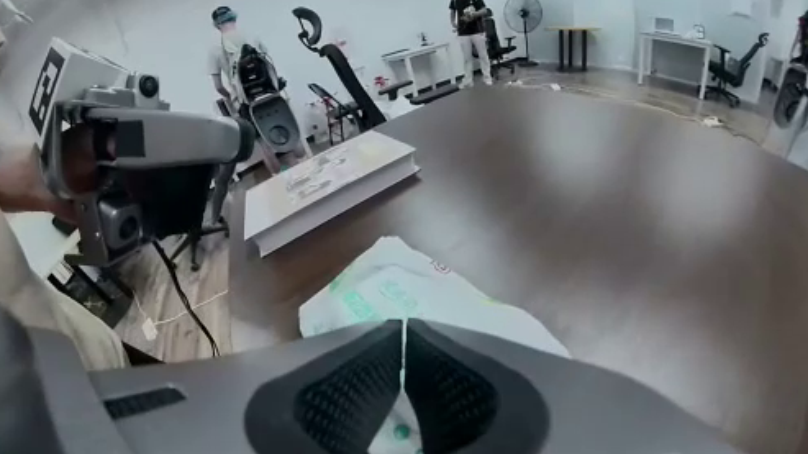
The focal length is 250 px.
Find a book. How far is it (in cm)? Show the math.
Pixel: (349, 172)
Edge pixels: (244, 230), (403, 142)
Size in the image = sqrt((403 - 244)^2 + (230 - 142)^2) = 182 px
Physical size ≈ 27.4 cm
Distance = focal length * physical size / size in the image = 250 * 27.4 / 182 = 37.6 cm
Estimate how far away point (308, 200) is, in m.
0.325
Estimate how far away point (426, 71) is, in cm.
371.8
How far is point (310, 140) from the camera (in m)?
3.138
